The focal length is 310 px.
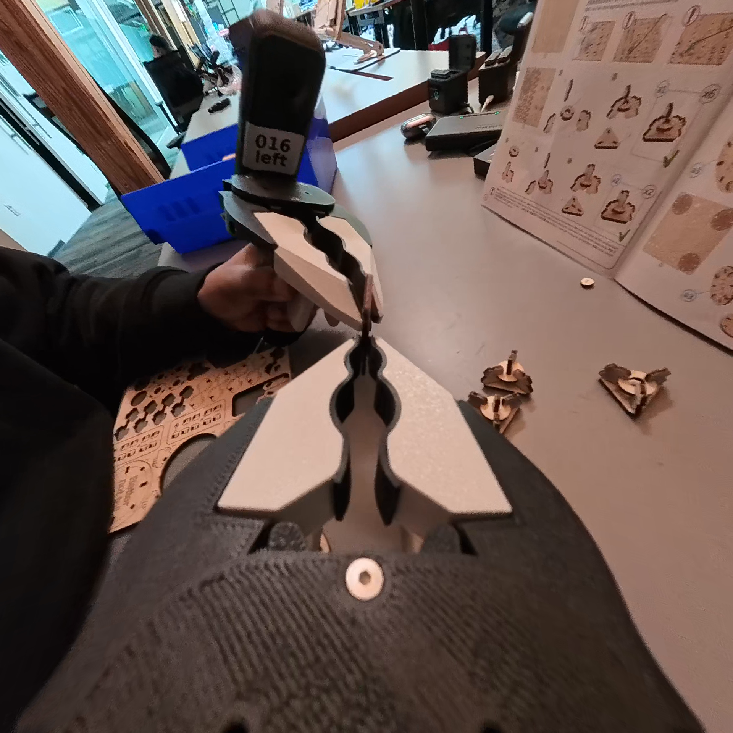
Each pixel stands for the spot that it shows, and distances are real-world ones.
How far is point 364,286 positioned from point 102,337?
0.971ft

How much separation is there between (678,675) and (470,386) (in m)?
0.15

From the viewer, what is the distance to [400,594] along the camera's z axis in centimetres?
4.8

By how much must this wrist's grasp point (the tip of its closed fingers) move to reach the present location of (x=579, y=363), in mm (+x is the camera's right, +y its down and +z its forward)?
(142, 13, 53)

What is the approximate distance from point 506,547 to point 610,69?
0.31 metres

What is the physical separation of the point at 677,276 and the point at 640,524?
158mm

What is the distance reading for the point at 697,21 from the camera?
0.547 feet

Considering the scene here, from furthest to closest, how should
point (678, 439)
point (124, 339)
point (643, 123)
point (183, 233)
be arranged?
point (183, 233), point (124, 339), point (643, 123), point (678, 439)

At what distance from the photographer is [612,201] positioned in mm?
226

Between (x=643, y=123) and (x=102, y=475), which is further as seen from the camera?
(x=102, y=475)

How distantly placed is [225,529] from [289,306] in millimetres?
164

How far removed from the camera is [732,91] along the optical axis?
0.535 feet

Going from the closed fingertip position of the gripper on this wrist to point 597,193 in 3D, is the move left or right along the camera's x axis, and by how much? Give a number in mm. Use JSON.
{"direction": "right", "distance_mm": 176}

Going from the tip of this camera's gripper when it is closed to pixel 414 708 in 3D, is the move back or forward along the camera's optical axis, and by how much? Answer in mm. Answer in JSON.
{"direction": "back", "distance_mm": 115}

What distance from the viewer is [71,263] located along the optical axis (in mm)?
3002

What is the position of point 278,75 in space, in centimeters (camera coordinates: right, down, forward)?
(-5.1, -16.9, 17.9)

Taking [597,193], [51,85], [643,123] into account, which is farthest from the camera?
[51,85]

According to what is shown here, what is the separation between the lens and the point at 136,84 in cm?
423.1

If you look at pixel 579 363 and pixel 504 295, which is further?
pixel 504 295

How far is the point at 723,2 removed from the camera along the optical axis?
0.16 metres

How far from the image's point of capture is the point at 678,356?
0.623ft

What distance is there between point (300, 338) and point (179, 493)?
239 mm

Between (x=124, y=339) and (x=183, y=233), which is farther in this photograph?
(x=183, y=233)

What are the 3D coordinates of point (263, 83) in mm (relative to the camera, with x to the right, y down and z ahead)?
(-60, -166, 180)

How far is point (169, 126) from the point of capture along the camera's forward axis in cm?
426.0

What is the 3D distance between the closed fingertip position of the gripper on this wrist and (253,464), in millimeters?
92

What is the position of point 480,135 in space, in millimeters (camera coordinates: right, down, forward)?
(155, -314, 418)
